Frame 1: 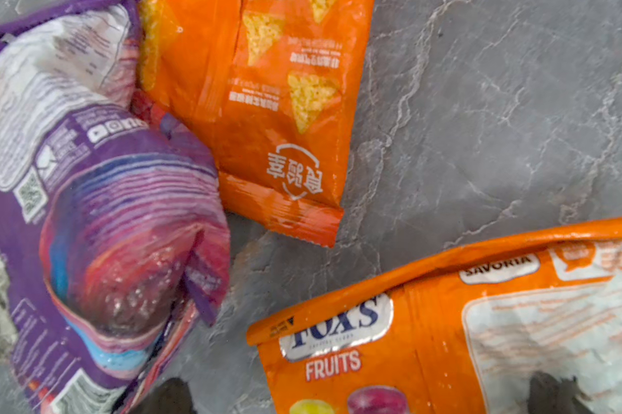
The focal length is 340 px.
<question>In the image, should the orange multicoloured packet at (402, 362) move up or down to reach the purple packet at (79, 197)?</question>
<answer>Up.</answer>
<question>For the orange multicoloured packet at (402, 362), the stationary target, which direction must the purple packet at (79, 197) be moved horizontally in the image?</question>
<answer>Right.</answer>
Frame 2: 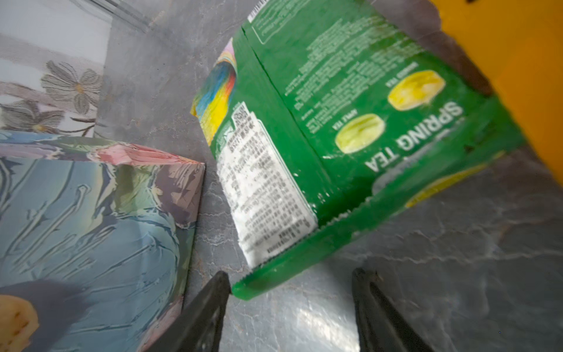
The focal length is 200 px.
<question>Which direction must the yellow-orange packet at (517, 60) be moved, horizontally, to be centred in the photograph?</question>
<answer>Left.</answer>
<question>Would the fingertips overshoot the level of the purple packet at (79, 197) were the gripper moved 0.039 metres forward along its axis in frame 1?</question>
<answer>Yes.</answer>
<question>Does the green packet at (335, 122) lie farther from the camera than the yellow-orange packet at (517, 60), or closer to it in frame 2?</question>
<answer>Farther.</answer>
